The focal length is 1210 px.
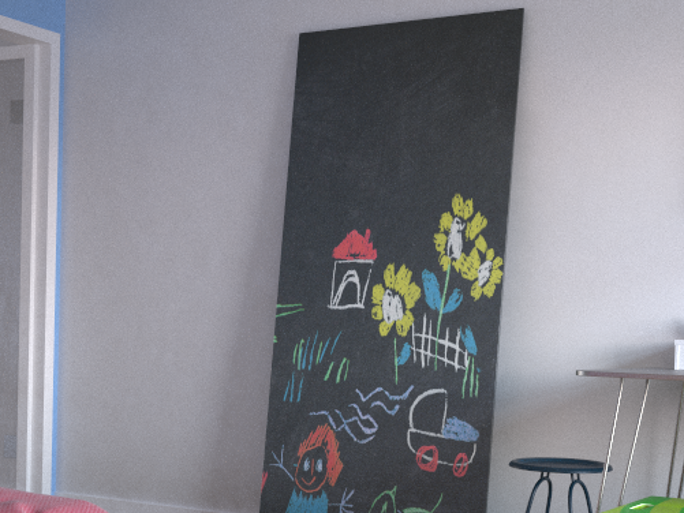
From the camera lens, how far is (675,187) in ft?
13.3

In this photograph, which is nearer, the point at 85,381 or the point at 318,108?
the point at 318,108

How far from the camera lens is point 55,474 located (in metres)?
5.48

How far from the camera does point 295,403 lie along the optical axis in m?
4.61

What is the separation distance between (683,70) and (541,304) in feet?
3.04

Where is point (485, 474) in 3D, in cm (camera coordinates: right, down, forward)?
(50, 76, 414)

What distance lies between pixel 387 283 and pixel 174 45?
1529 mm

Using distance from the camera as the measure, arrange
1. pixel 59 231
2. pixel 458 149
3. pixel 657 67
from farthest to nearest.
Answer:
pixel 59 231
pixel 458 149
pixel 657 67

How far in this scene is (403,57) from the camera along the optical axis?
4608 millimetres

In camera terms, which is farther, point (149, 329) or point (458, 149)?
point (149, 329)

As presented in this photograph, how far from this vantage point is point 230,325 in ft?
16.4

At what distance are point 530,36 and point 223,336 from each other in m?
1.73

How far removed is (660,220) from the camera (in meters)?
4.09

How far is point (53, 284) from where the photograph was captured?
5.49 m

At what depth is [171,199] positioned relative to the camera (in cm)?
522

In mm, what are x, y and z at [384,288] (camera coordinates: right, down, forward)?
(158, 120, 4488)

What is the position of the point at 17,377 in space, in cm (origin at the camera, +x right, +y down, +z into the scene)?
(-146, 55, 548)

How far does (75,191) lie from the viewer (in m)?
5.51

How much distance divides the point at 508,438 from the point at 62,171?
246cm

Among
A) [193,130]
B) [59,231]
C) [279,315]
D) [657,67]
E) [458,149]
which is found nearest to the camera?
[657,67]

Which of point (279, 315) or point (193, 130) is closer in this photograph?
point (279, 315)

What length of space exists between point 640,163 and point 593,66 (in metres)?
0.39

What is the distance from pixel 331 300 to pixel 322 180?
472 mm
